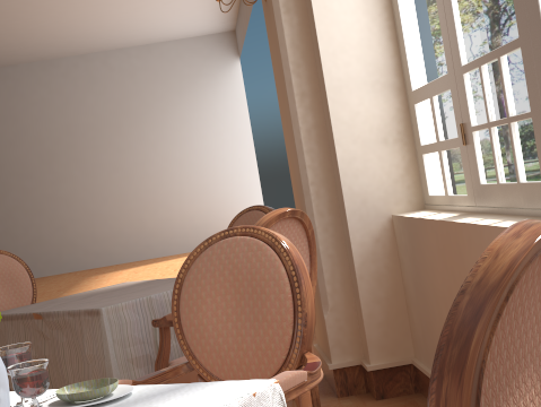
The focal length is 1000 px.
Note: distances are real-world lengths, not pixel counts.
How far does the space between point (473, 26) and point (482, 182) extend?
546mm

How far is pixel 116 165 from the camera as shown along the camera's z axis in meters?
18.8

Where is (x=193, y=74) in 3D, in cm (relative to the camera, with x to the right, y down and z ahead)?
(-145, -244, 1891)

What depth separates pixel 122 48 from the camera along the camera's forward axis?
1881 centimetres

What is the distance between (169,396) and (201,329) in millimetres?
666

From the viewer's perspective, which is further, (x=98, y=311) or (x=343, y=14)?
(x=343, y=14)

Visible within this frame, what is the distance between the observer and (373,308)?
174 inches

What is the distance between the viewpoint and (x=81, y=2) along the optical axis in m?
14.2

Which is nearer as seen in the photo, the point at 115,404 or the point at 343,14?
the point at 115,404

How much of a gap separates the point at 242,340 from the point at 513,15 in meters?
1.26

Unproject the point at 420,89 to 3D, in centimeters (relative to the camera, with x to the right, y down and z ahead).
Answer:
(62, -47, 414)

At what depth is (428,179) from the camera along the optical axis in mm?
4313

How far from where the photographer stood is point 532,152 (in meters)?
2.92

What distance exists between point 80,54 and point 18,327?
15374mm

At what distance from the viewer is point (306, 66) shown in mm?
4583

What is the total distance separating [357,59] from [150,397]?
286 cm

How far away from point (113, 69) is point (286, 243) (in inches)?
666

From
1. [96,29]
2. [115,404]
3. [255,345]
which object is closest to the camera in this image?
[115,404]

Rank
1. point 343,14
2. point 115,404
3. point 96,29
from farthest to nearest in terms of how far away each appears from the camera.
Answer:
point 96,29, point 343,14, point 115,404

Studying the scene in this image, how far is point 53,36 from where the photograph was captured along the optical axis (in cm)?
1647

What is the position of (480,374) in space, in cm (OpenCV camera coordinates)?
(22, 18, 104)

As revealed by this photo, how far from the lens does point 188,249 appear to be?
18.9 metres

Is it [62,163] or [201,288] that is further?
[62,163]
